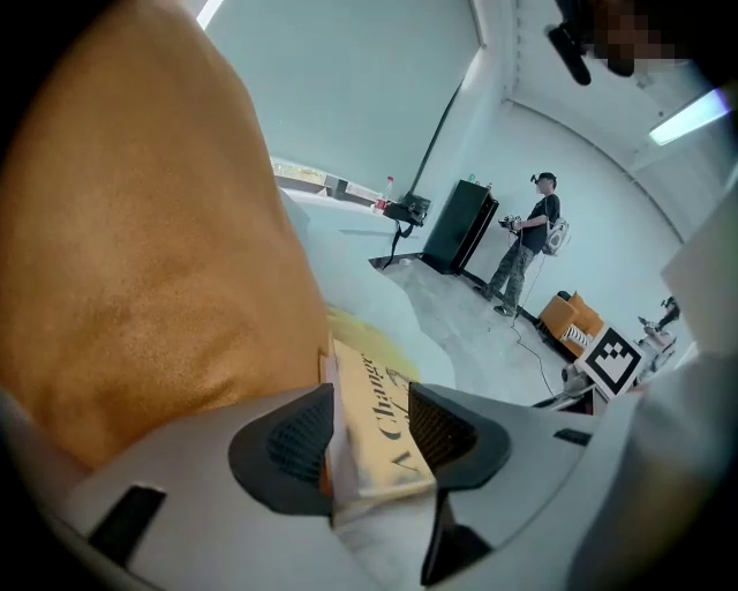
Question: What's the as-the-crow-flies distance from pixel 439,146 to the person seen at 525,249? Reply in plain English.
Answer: Between pixel 439,146 and the person seen at 525,249, the distance is 1.28 meters.

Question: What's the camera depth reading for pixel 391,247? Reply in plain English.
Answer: By my estimate, pixel 391,247 is 1.23 meters from the camera.

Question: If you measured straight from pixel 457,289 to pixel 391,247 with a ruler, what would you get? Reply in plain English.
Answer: Measured point to point, pixel 457,289 and pixel 391,247 are 0.85 meters apart.

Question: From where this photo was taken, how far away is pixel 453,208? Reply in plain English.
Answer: From the viewpoint of this photo, pixel 453,208 is 1.61 meters away.

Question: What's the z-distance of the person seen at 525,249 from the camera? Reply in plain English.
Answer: Along the camera's viewing axis, the person seen at 525,249 is 1.36 meters out.

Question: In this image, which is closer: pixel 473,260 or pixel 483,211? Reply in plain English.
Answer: Between pixel 483,211 and pixel 473,260, the nearer to the camera turns out to be pixel 483,211.

